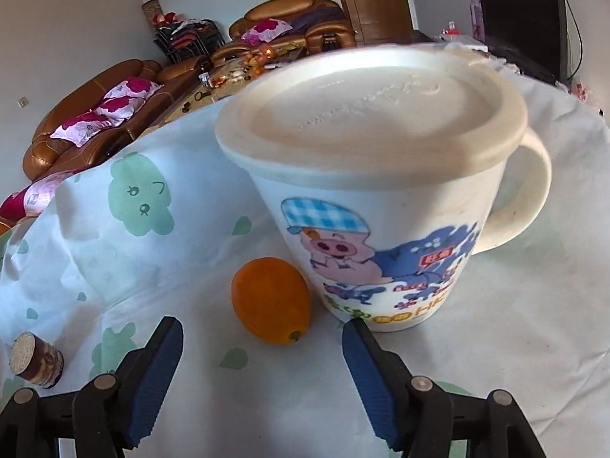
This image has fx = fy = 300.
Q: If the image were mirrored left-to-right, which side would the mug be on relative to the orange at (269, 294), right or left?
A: left
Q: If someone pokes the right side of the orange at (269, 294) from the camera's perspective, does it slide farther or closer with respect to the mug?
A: farther
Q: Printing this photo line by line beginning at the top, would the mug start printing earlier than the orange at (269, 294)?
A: yes
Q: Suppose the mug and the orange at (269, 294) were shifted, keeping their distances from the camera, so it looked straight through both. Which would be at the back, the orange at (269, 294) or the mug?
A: the orange
